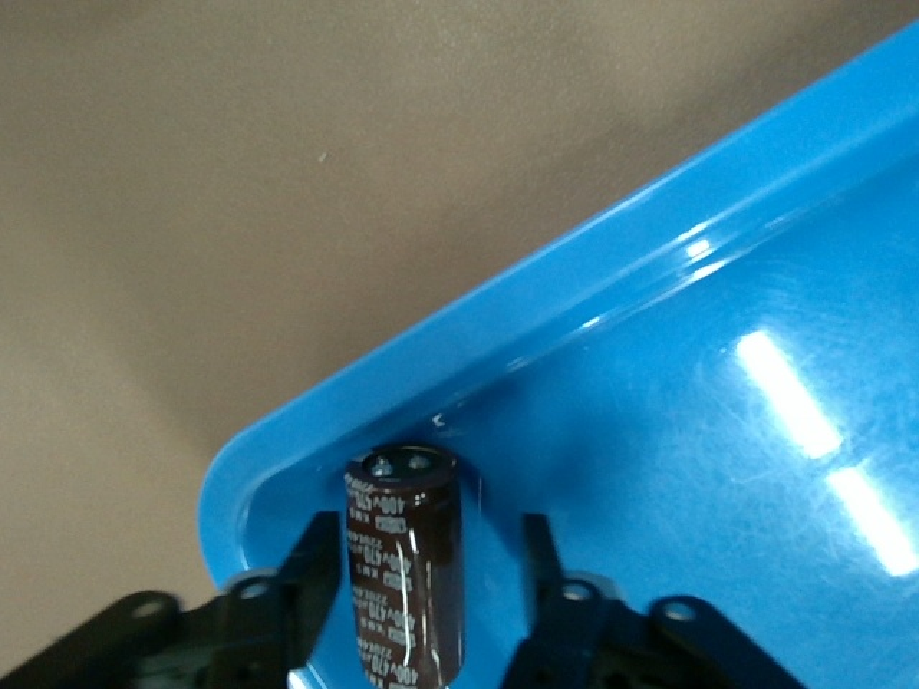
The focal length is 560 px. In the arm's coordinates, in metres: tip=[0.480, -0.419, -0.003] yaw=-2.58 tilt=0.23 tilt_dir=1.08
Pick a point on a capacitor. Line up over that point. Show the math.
Capacitor: at (405, 561)
Where the gripper would land: (429, 560)
Error right in the image ~ 0.003 m
Error up in the image ~ 0.017 m
Image right, in the arm's axes = (cos(yaw), sin(yaw)) = (cos(-2.58), sin(-2.58)) = (-0.846, -0.533)
Image up, in the arm's axes = (-sin(yaw), cos(yaw)) = (0.533, -0.846)
Move = error right * image right + error up * image up = 0.003 * (-0.846, -0.533) + 0.017 * (0.533, -0.846) = (0.007, -0.016) m
Goal = tip + move = (0.480, -0.419) + (0.007, -0.016) = (0.487, -0.435) m
Length of the move = sqrt(0.007**2 + (-0.016)**2) = 0.017 m
Lined up already (within 0.02 m)? 0.017 < 0.02, so yes
